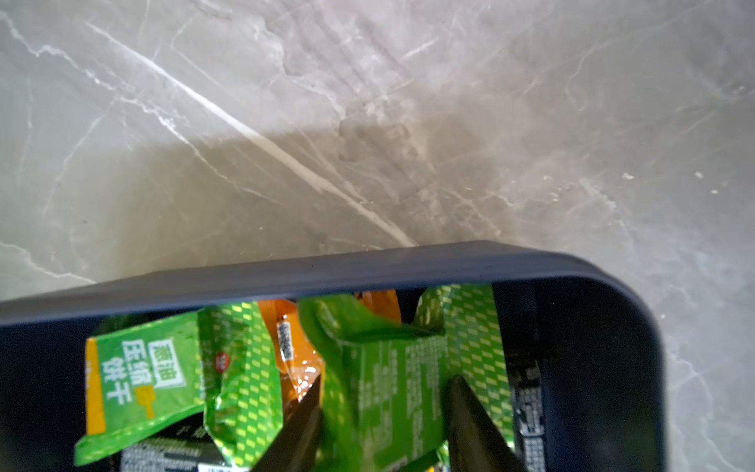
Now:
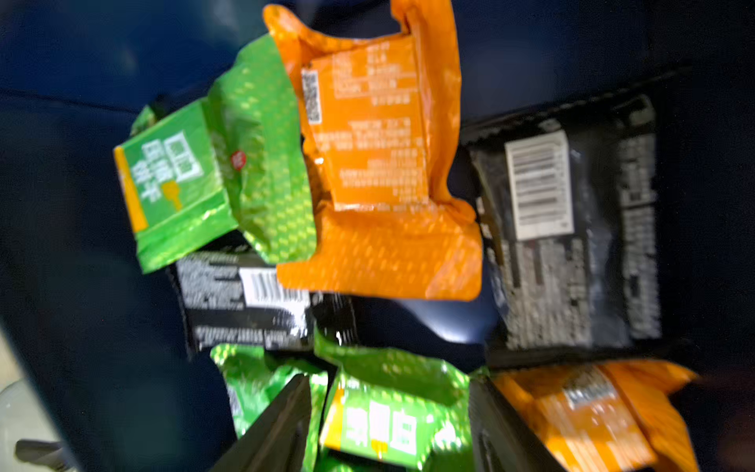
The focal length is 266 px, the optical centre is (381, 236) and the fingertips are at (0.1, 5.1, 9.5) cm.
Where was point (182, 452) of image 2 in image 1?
out of view
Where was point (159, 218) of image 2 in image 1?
[123, 424]
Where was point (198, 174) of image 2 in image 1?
[181, 384]
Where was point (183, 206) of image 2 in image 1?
[155, 415]
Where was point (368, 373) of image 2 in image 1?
out of view
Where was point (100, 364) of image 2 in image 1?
out of view
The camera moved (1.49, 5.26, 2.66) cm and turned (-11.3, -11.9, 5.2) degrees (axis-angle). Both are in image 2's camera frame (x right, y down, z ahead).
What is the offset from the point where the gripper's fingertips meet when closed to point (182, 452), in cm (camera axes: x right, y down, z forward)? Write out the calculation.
In image 1: out of view, so can't triangulate
Depth by eye ≈ 11.2 cm
Right of the camera ≈ -8.5 cm
Down from the camera ≈ 8.5 cm
Offset = (right, down, depth) - fingertips = (-8.5, 8.5, 11.2) - (0.1, 5.1, 9.5) = (-8.6, 3.4, 1.7) cm
Between the fingers? no
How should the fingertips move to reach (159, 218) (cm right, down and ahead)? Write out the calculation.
In image 1: (123, 424)
Lens distortion: small, but non-square pixels can throw off triangulation
Depth by eye ≈ 9.2 cm
Right of the camera = (x - centre x) × depth / focal length = (159 - 381) × 9.2 / 266 = -7.7 cm
Down from the camera = (y - centre y) × depth / focal length = (218 - 236) × 9.2 / 266 = -0.6 cm
Offset = (right, down, depth) - fingertips = (-7.7, -0.6, 9.2) - (0.1, 5.1, 9.5) = (-7.8, -5.7, -0.3) cm
Between the fingers? no
